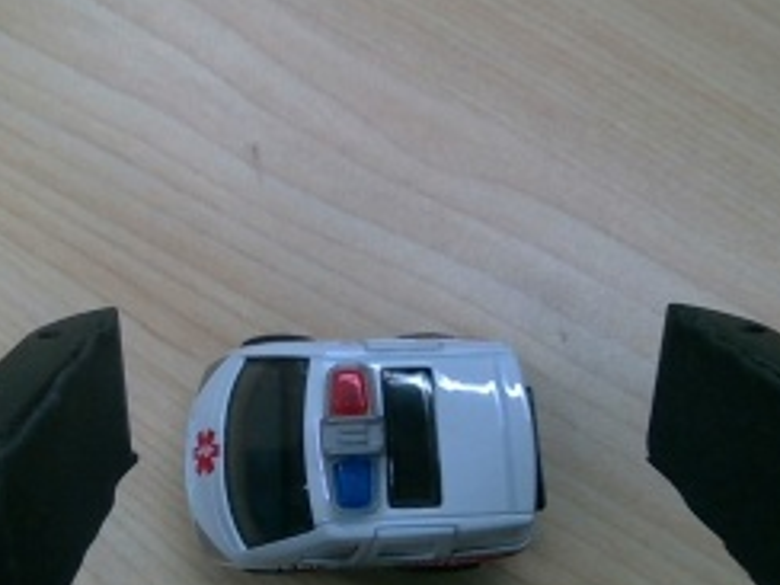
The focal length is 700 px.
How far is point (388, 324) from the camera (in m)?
0.15
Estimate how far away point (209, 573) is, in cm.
13.6
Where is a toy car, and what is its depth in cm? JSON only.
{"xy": [366, 458], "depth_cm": 10.8}
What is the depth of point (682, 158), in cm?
16.5
